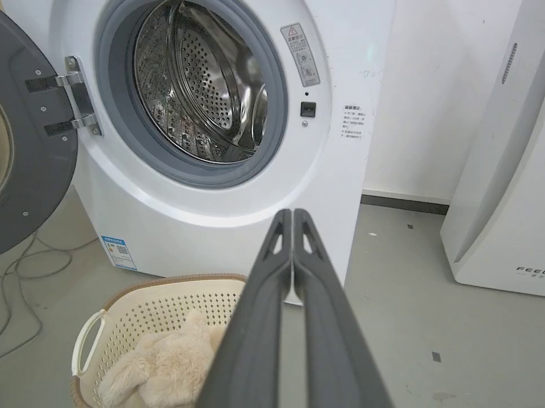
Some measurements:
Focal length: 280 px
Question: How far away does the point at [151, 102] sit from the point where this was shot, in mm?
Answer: Depth: 595 mm.

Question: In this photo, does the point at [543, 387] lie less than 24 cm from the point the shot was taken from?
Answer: nope

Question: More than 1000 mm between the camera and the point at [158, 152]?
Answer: nope

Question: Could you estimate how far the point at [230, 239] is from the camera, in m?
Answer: It's about 0.588 m away.

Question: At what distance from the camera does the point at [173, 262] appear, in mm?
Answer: Close to 686 mm.

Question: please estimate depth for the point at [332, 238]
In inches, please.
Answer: About 20.2 in.

